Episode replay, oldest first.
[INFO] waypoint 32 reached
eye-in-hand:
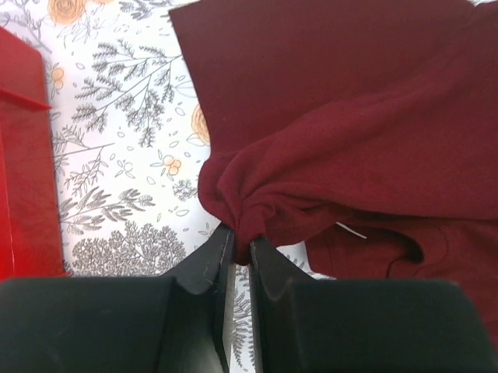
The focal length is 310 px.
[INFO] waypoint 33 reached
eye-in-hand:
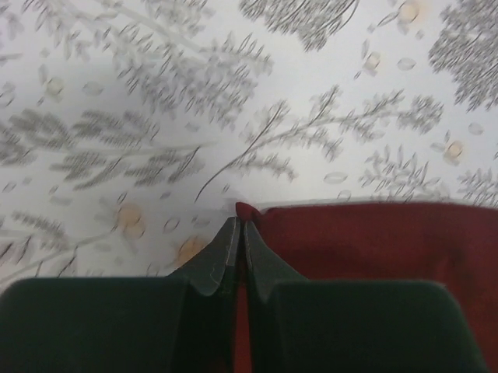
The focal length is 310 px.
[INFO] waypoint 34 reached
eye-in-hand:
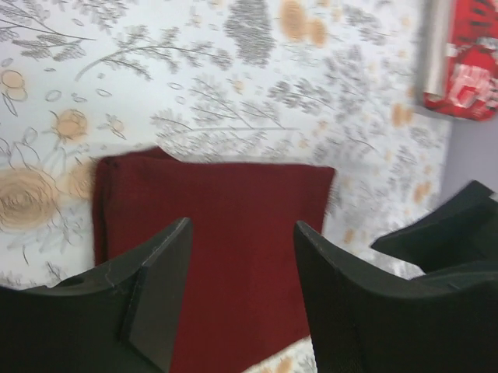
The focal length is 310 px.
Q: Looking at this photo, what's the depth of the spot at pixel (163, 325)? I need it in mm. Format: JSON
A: {"result_mm": 100}
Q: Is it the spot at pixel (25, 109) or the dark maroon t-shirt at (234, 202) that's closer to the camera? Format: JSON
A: {"result": "spot at pixel (25, 109)"}
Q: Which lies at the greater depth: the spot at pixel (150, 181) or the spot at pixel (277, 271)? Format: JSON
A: {"result": "spot at pixel (277, 271)"}
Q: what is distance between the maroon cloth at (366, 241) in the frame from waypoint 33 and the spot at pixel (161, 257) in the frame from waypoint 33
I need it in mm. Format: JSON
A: {"result_mm": 110}
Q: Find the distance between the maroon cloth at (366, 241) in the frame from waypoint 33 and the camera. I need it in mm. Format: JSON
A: {"result_mm": 164}
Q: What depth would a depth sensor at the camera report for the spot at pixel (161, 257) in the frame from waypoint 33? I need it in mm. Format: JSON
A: {"result_mm": 158}
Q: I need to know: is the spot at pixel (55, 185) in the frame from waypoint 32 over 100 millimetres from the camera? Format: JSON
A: {"result": true}
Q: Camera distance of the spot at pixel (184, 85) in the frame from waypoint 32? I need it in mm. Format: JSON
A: {"result_mm": 254}
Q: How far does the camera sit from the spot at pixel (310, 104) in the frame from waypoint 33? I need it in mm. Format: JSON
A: {"result_mm": 145}
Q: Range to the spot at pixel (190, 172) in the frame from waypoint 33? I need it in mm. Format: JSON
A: {"result_mm": 149}
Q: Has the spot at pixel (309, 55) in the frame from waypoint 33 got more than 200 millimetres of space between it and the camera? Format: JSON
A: {"result": false}
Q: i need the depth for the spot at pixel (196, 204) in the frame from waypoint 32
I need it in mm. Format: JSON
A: {"result_mm": 248}
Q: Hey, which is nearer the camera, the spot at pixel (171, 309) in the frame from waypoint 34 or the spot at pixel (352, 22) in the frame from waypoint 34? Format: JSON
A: {"result": "spot at pixel (171, 309) in the frame from waypoint 34"}
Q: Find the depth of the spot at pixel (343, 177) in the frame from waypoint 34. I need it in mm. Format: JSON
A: {"result_mm": 408}
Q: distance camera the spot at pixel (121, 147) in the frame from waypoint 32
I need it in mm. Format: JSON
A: {"result_mm": 262}
